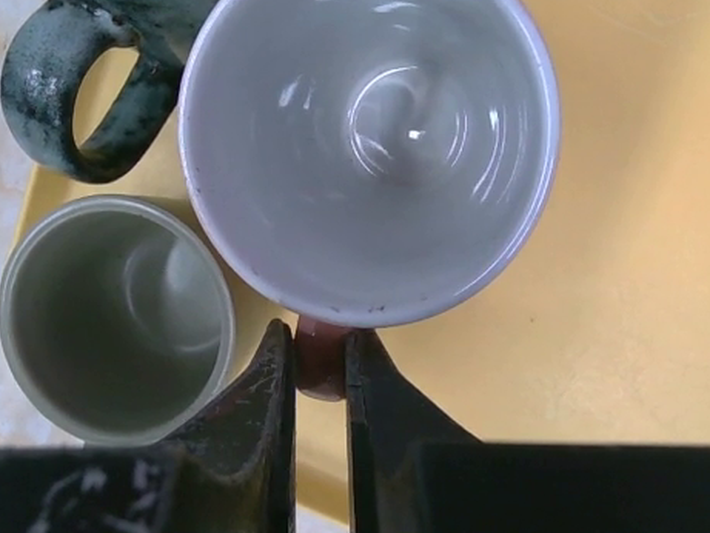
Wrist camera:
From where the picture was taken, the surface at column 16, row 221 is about 21.2 cm away.
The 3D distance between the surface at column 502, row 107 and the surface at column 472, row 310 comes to 9.6 cm.
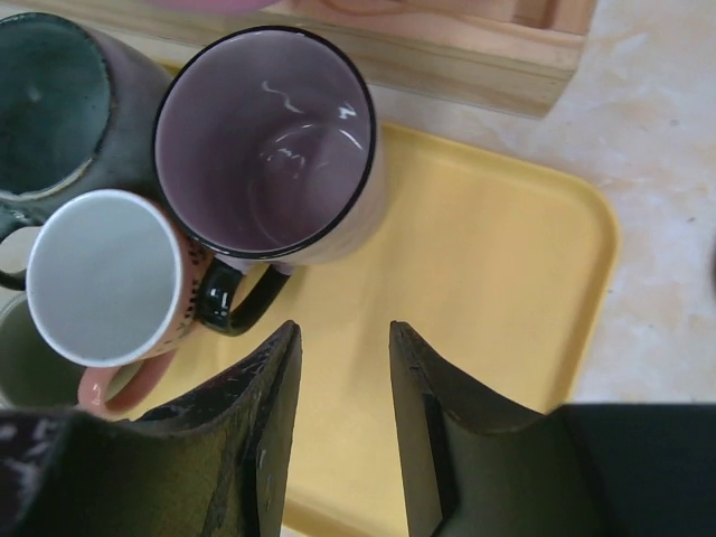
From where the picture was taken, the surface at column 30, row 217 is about 19.4 cm away.
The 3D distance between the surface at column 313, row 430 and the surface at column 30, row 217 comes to 17.2 cm.
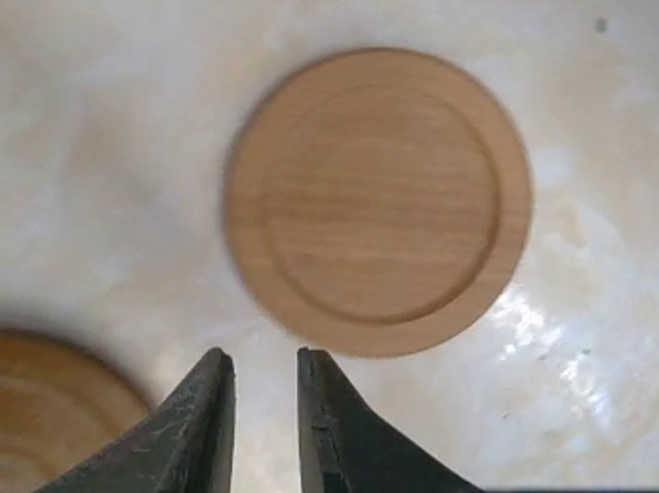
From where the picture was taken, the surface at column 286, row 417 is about 22.9 cm away.
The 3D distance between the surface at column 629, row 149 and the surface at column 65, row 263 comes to 17.2 cm.
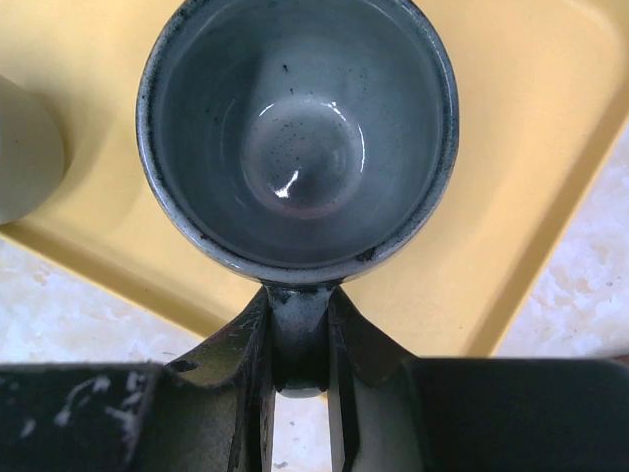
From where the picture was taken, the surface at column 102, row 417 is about 3.1 cm away.
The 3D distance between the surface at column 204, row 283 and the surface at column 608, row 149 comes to 19.4 cm.
